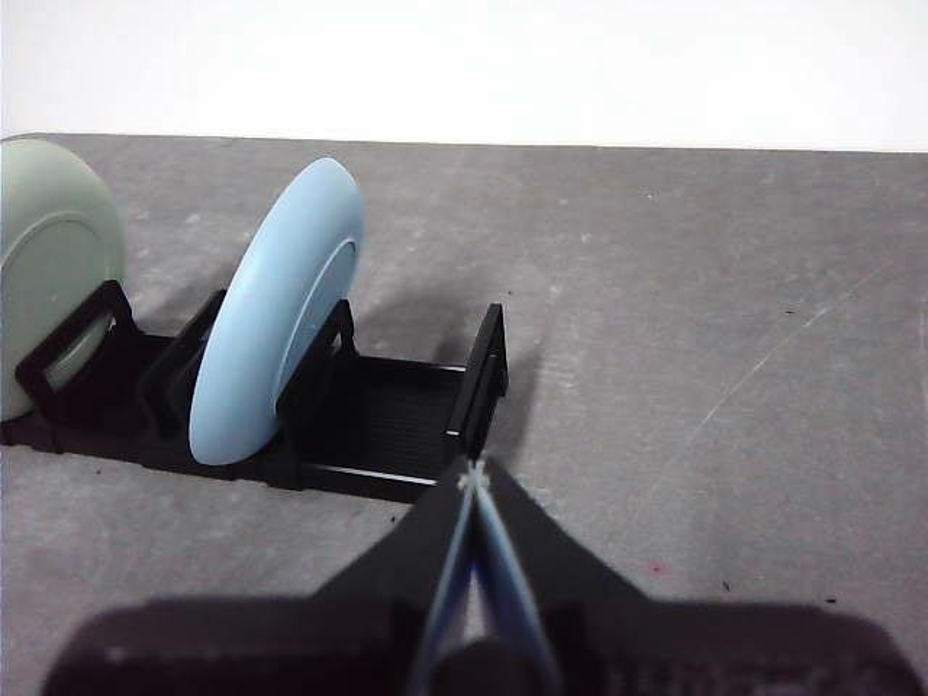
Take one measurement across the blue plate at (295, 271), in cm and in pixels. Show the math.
True size ≈ 18.1 cm
Opposite edges: (199, 461), (348, 173)
Apparent size = sqrt((348 - 199)^2 + (461 - 173)^2) = 324 px
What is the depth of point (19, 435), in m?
0.47
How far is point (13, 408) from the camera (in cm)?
44.4
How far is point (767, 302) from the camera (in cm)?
52.7
